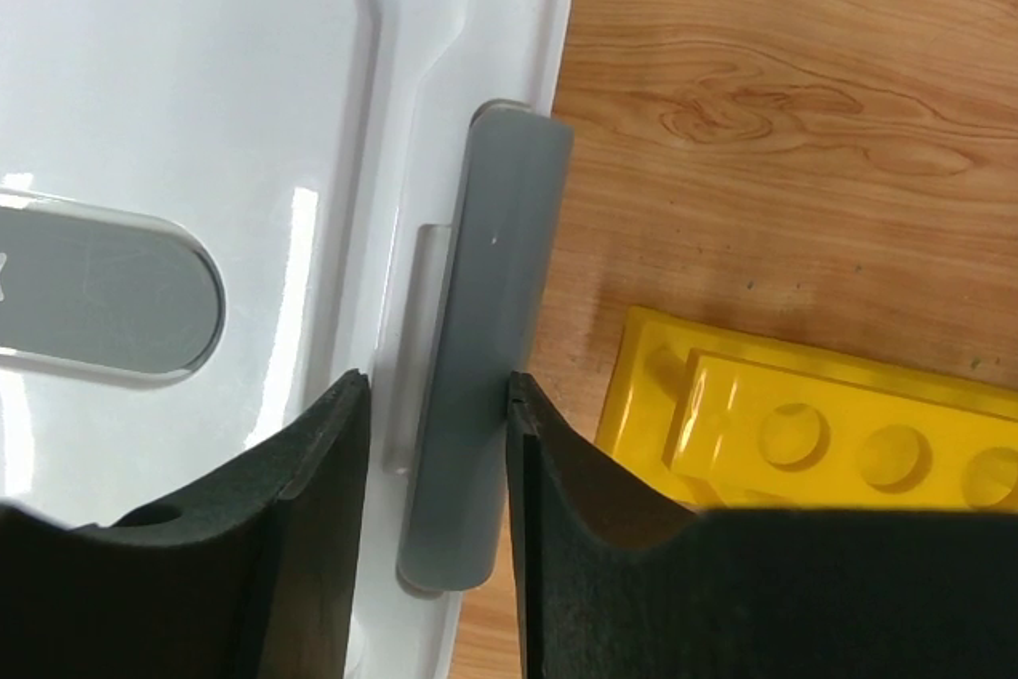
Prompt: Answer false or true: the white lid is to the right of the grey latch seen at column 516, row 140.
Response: False.

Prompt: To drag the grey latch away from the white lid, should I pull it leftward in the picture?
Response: No.

